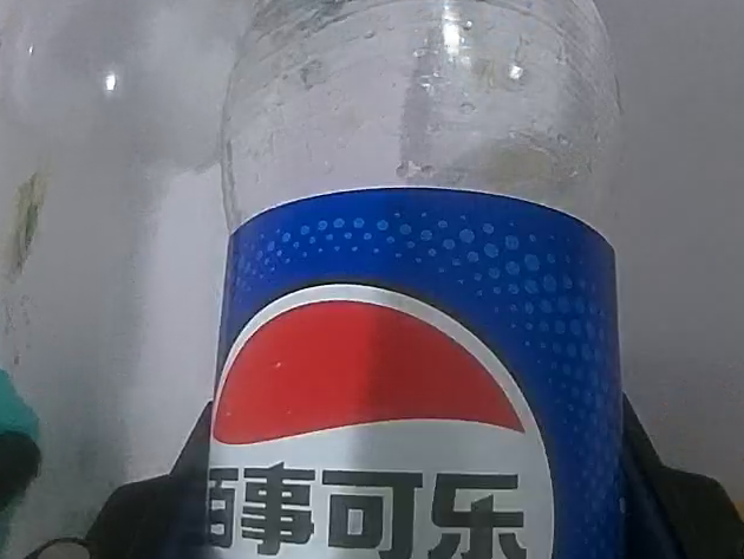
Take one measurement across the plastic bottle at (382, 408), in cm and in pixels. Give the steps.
Physical size ≈ 5.4 cm
Endpoints: (215, 408), (619, 408)
Apparent size = 619 − 215 = 404 px
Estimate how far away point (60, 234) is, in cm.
29.1
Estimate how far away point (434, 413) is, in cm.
8.2
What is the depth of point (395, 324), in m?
0.085
